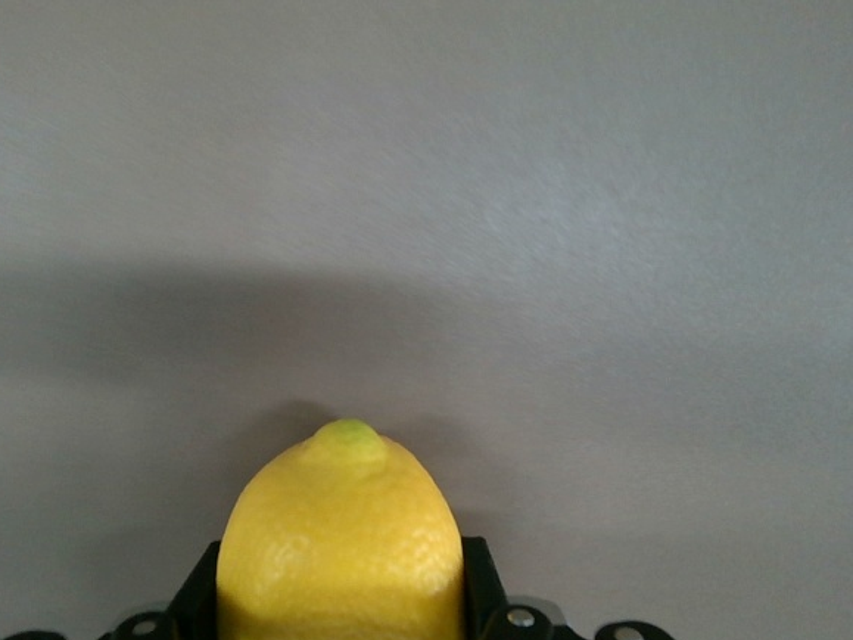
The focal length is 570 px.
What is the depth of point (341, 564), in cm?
11.7
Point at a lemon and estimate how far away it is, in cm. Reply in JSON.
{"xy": [341, 556], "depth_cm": 11.8}
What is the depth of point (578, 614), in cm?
17.6
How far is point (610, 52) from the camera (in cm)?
15.2
